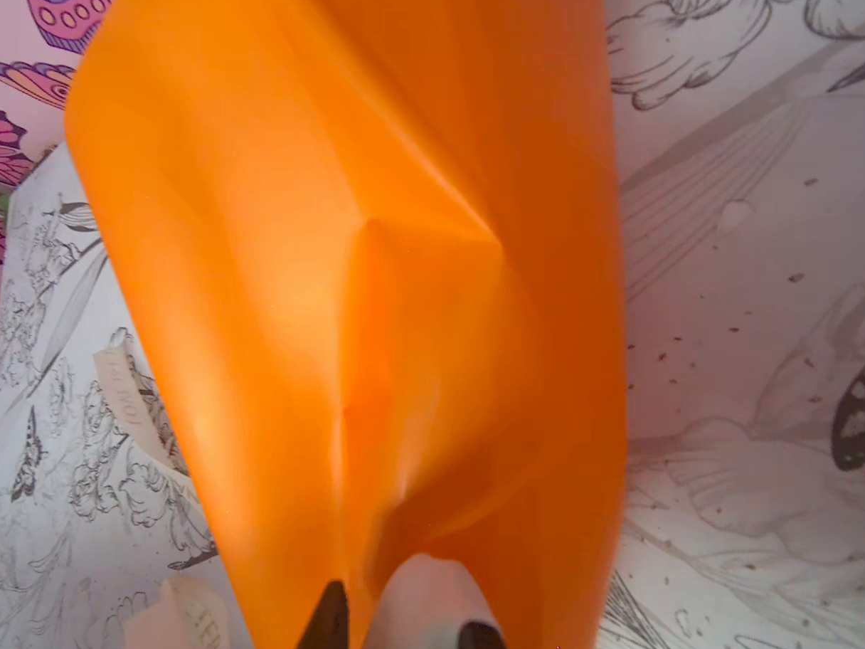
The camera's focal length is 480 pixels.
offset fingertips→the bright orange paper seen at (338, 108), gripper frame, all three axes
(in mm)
9mm to the left, 82mm up and 41mm forward
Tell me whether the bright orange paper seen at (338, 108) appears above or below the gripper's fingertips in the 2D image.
above
